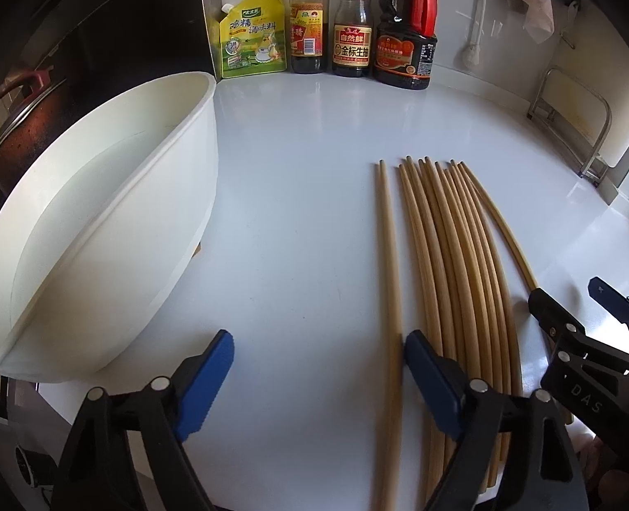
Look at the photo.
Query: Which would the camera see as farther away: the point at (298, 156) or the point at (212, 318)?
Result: point at (298, 156)
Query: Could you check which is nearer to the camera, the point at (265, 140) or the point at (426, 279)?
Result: point at (426, 279)
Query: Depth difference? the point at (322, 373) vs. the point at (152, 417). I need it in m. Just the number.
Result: 0.059
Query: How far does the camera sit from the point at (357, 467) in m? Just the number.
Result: 0.082
